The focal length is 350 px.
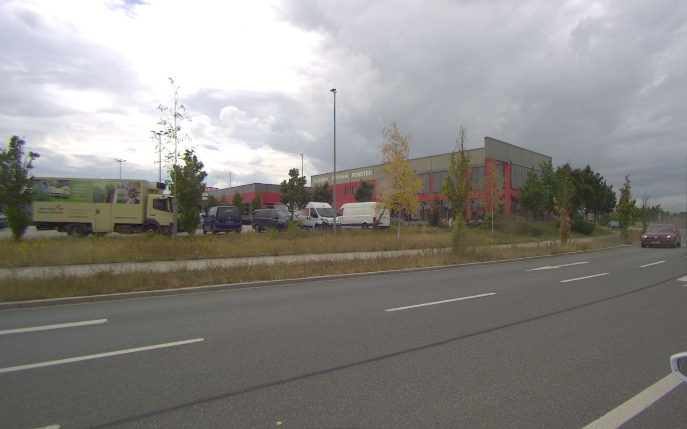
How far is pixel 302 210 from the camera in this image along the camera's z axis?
29.3 meters

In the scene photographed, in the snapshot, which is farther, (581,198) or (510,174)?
(510,174)

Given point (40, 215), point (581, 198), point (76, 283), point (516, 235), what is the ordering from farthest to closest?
point (581, 198) → point (516, 235) → point (40, 215) → point (76, 283)

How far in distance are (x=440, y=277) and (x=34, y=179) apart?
78.2 ft

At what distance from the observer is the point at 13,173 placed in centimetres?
1680

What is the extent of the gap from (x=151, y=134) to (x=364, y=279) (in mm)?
11164

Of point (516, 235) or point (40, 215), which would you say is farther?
point (516, 235)

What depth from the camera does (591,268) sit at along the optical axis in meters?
11.4

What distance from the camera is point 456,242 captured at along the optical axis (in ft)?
49.7

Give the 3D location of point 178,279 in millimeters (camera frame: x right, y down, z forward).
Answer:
(-3894, 1391, 8152)

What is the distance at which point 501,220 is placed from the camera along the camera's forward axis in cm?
3874

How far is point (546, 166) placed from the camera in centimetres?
4020

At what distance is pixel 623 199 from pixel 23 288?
42740 millimetres

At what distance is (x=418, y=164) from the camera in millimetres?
60671

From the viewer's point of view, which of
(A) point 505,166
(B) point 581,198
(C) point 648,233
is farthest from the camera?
(A) point 505,166

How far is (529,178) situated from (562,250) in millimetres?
20191

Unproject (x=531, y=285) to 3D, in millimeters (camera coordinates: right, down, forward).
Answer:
(4464, 1571, 8486)

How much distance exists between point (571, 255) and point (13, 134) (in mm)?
26385

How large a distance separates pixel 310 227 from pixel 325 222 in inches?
47.7

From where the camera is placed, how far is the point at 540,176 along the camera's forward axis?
38683 millimetres

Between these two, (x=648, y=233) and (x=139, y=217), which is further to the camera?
(x=648, y=233)

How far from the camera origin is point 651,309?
6085 millimetres

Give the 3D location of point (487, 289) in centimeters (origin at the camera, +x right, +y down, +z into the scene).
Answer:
(314, 153, 779)
